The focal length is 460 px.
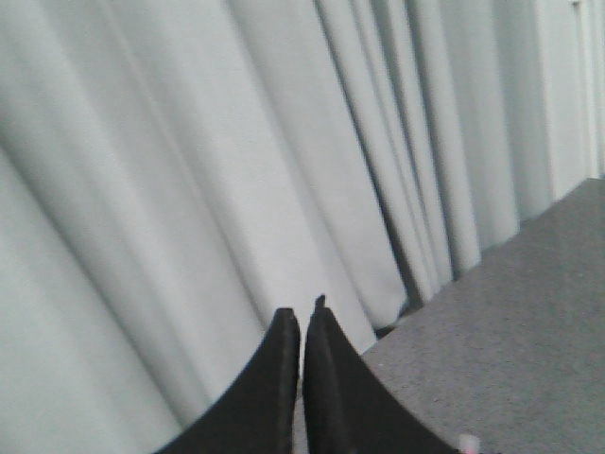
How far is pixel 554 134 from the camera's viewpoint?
0.841 meters

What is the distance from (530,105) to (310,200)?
0.494 m

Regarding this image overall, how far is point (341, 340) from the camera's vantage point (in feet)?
0.308

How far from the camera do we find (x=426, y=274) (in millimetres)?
729

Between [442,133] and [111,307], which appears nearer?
[111,307]

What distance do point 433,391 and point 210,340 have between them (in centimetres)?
27.4

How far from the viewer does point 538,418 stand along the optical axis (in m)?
0.496

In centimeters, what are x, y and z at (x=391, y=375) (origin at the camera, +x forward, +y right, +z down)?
(60.4, 11.4, 21.6)

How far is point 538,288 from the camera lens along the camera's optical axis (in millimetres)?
680

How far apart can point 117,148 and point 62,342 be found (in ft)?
0.596

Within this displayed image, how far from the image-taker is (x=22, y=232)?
38.3cm

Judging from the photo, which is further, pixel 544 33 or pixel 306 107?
pixel 544 33

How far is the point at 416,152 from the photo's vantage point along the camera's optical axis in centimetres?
67.7

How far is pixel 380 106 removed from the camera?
619 millimetres

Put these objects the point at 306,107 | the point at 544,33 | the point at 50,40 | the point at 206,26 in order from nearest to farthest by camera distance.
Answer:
the point at 50,40 < the point at 206,26 < the point at 306,107 < the point at 544,33

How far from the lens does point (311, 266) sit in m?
0.567

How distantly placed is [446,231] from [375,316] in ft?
0.597

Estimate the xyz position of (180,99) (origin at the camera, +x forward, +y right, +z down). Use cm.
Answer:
(46.8, -12.3, -10.8)

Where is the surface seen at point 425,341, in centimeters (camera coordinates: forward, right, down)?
(64.2, 16.8, 18.3)

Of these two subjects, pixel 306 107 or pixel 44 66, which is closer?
pixel 44 66

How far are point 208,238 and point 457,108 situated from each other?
427mm

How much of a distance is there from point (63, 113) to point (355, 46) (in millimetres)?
340

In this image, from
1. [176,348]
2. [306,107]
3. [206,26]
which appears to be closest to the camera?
[206,26]
